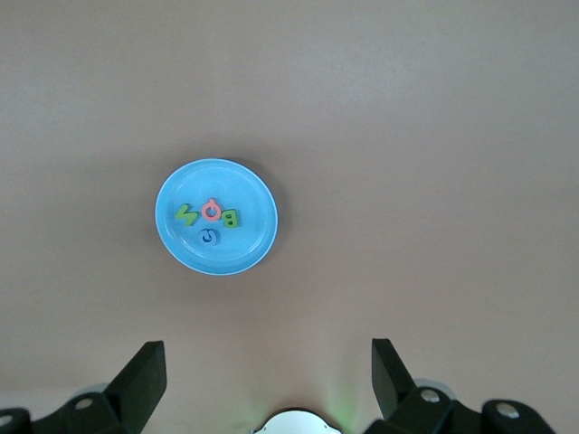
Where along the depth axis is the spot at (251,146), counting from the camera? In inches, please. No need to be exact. I'd estimate 22 inches.
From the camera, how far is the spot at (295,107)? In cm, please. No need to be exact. Around 54 centimeters.
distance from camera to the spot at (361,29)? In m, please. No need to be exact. About 0.50 meters from the camera.
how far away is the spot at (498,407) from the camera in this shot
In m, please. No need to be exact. 0.10 meters.
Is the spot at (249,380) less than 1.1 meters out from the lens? yes
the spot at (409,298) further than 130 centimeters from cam no
